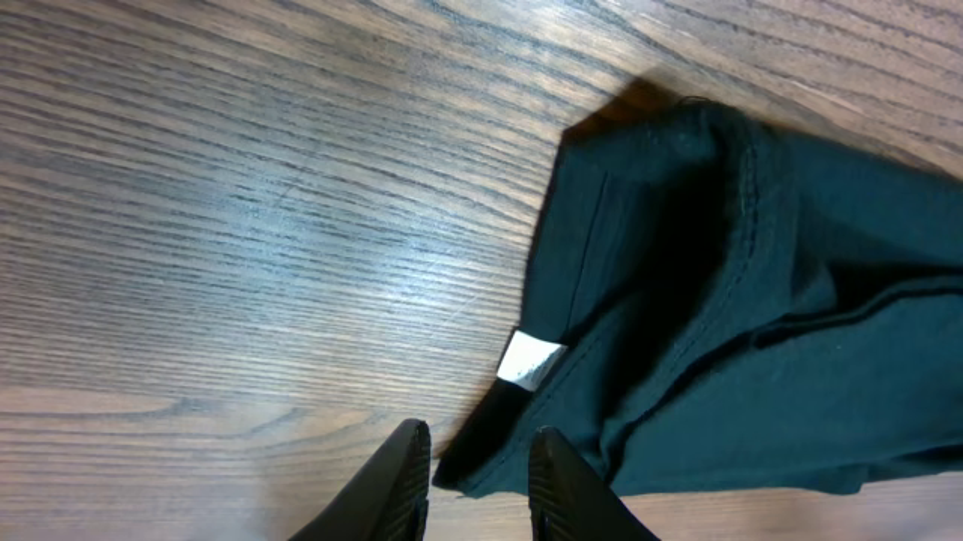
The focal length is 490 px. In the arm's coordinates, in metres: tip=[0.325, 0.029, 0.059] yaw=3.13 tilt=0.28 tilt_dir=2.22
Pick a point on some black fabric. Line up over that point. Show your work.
Black fabric: pixel (716, 302)
Where the gripper would land: (441, 242)
Offset right in the picture ~ 0.084 m
Offset up in the picture ~ -0.016 m
Picture right, in the arm's axes = (cos(yaw), sin(yaw)) = (cos(3.13), sin(3.13)) = (-1.000, 0.012)
Picture up, in the arm's axes = (-sin(yaw), cos(yaw)) = (-0.012, -1.000)
Move = offset right * picture right + offset up * picture up = 0.084 * (-1.000, 0.012) + (-0.016) * (-0.012, -1.000) = (-0.084, 0.017) m
Goal = tip + move = (0.325, 0.029) + (-0.084, 0.017) = (0.241, 0.046) m
Length of the move = sqrt((-0.084)**2 + 0.017**2) = 0.086 m
Lined up to begin with (within 0.02 m)? 0.086 >= 0.02, so no
